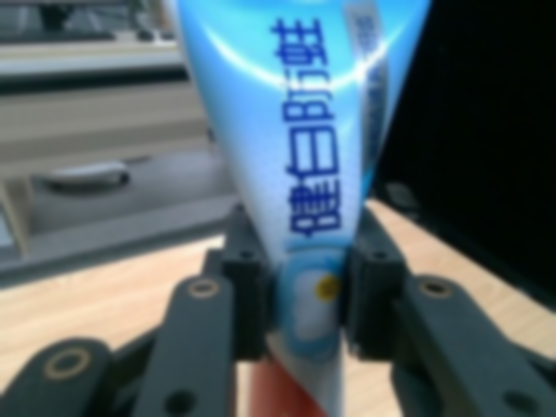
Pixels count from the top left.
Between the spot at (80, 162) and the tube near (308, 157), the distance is 59 inches.
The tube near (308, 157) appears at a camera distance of 3 inches.
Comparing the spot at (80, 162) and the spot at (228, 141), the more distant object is the spot at (80, 162).
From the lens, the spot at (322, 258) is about 3 inches away.
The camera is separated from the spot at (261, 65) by 3 inches.
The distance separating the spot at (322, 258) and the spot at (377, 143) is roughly 1 inch.
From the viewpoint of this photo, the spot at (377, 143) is 3 inches away.
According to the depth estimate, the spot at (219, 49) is 3 inches from the camera.
